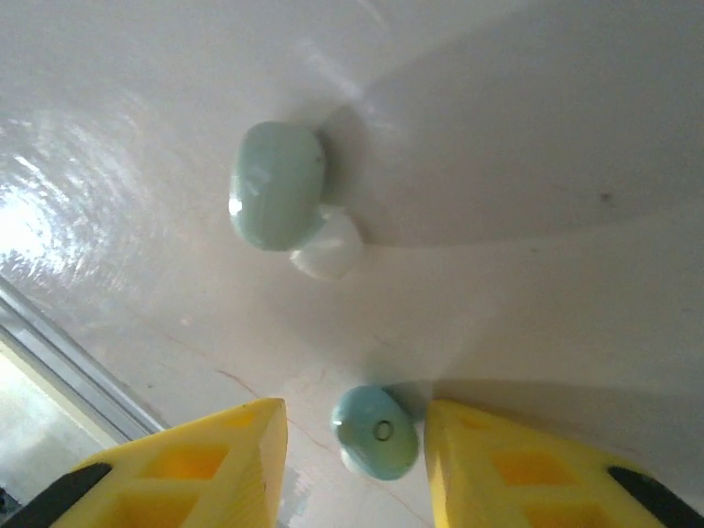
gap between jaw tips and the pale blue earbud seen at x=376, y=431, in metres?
about 0.007 metres
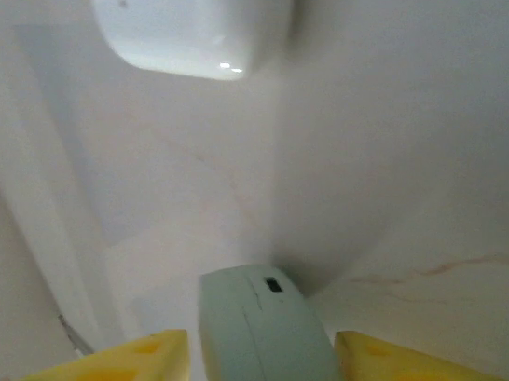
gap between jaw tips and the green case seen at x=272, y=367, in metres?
about 0.021 metres
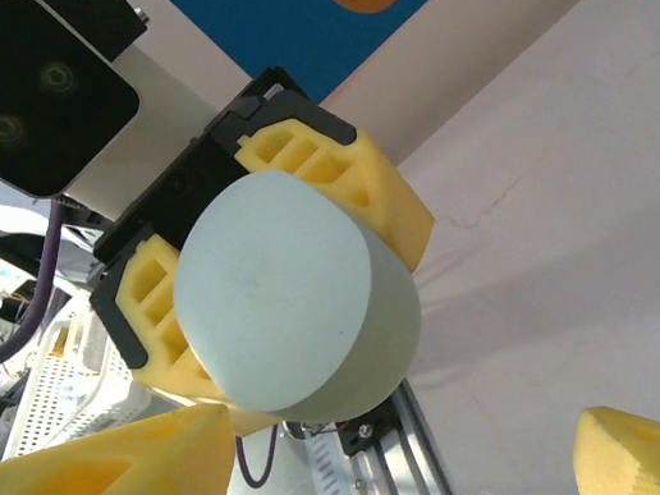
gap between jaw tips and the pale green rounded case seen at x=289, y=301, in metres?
about 0.032 metres
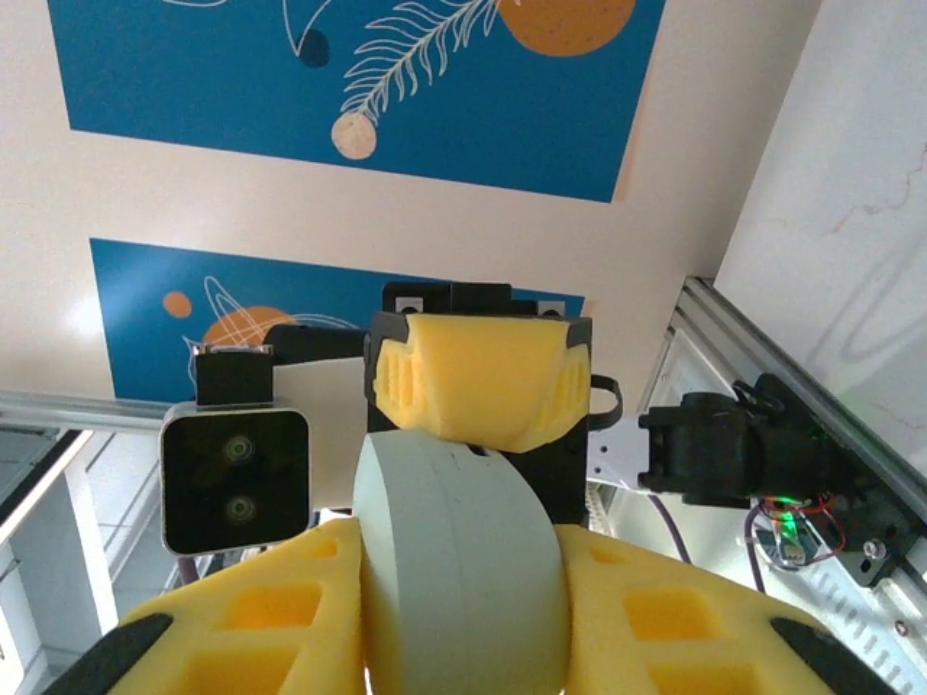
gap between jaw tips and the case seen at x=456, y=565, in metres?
about 0.021 metres
